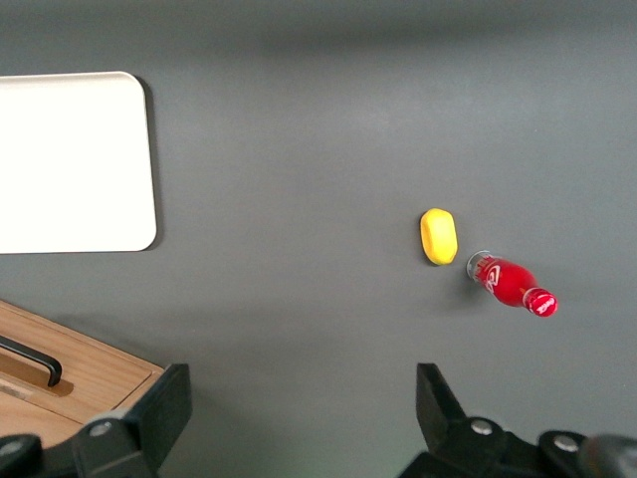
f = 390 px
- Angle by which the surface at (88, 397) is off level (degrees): 82°
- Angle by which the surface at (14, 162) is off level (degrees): 0°
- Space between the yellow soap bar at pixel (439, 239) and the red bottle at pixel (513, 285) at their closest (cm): 3.5 centimeters
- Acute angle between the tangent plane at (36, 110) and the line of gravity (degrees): 90°
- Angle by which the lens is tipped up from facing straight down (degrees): 8°
